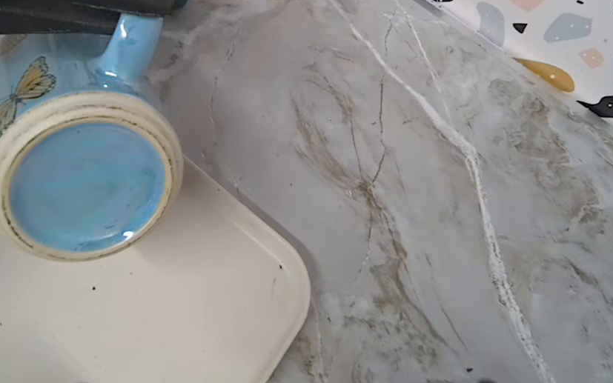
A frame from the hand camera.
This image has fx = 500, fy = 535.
which one closer to camera, pixel (433, 353) or pixel (348, 88)?
A. pixel (433, 353)
B. pixel (348, 88)
A. pixel (433, 353)
which one closer to camera, pixel (482, 227) or the mug at (78, 153)?
A. the mug at (78, 153)
B. pixel (482, 227)
A. the mug at (78, 153)
which one closer to camera, pixel (411, 3) or pixel (137, 347)?
A. pixel (137, 347)
B. pixel (411, 3)
A. pixel (137, 347)
